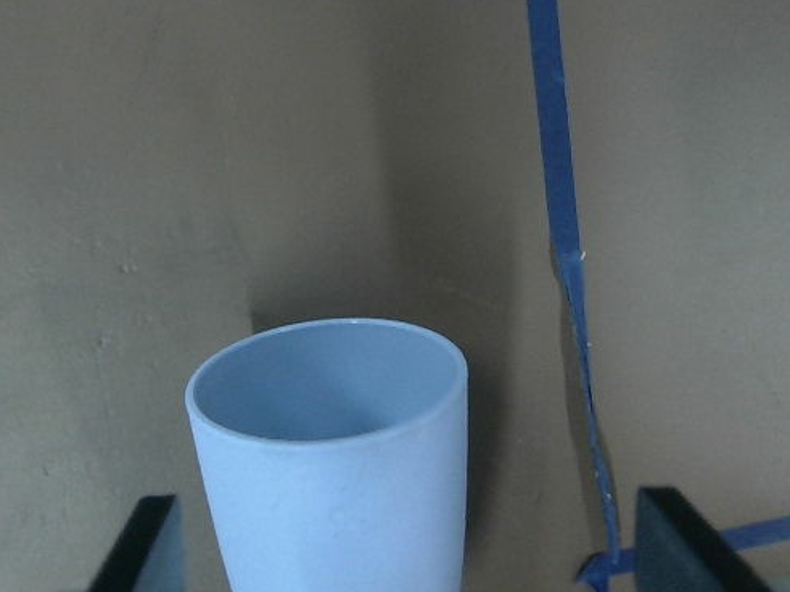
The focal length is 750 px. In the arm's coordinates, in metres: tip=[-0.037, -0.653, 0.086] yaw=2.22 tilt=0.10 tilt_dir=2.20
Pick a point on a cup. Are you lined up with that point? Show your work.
Cup: pixel (329, 422)
Spot straight below the gripper: (389, 469)
Gap right in the picture: about -0.010 m
Gap up in the picture: about -0.012 m (measured parallel to the ground, though from here the point appears above the landing spot)
Picture right, in the arm's axes = (cos(yaw), sin(yaw)) = (cos(2.22), sin(2.22)) = (-0.605, 0.797)
Picture up, in the arm's axes = (-sin(yaw), cos(yaw)) = (-0.797, -0.605)
Move = gap right * picture right + gap up * picture up = -0.010 * (-0.605, 0.797) + (-0.012) * (-0.797, -0.605) = (0.016, -0.001) m
Target = tip + move = (-0.037, -0.653) + (0.016, -0.001) = (-0.021, -0.654) m
Distance to move = sqrt(0.016^2 + (-0.001)^2) = 0.016 m
Lined up (within 0.02 m)? 0.016 < 0.02, so yes
